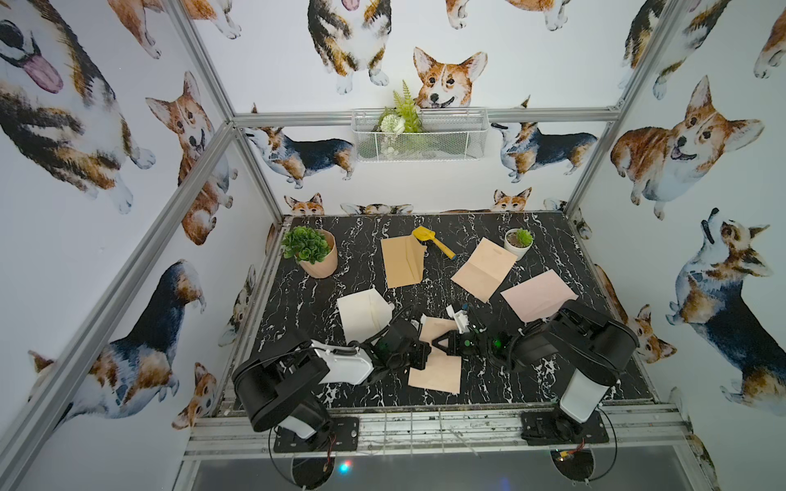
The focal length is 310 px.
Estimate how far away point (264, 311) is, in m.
0.976
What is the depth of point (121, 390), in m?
0.576
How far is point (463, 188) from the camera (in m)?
1.210
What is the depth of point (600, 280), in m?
1.099
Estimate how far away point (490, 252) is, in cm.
108.4
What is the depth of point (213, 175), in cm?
86.1
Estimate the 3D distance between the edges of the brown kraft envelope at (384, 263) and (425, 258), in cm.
14.8
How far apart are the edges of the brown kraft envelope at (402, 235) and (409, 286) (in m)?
0.205
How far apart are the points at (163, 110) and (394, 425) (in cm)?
92.5
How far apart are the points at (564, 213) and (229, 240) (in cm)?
121.0
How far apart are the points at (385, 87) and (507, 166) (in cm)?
51.4
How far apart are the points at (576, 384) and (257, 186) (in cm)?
112.4
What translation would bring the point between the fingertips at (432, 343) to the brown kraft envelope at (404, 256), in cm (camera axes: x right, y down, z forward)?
-8.8, -24.5, 20.5
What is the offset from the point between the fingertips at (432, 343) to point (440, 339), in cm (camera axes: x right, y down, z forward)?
2.2, -1.9, -2.3
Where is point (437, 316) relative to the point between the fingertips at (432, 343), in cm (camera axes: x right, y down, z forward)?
1.9, -6.5, 5.9
